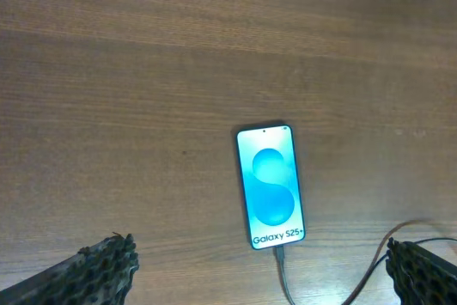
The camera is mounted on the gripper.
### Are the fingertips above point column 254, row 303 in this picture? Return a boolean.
True.

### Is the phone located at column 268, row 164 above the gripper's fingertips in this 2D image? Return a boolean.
True.

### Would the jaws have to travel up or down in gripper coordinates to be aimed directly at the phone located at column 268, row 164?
It's down in the gripper's frame.

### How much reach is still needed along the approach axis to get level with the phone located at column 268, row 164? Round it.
10 in in the pointing direction.

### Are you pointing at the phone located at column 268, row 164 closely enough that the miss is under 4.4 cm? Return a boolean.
False

